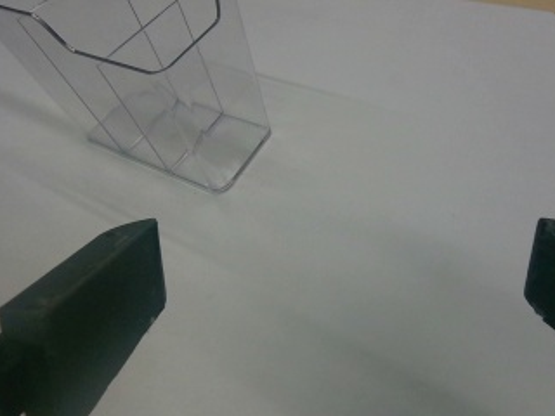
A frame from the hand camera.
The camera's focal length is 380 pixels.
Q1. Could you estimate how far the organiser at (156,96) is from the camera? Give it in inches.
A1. 6.6 inches.

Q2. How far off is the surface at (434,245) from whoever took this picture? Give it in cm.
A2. 18.5 centimeters.

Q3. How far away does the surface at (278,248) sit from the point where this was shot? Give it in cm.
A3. 20.0 centimeters.

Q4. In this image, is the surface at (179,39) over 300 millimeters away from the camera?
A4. No.

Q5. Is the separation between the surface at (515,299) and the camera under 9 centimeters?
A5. No.

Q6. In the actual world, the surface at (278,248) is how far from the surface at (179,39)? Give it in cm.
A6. 12.4 centimeters.

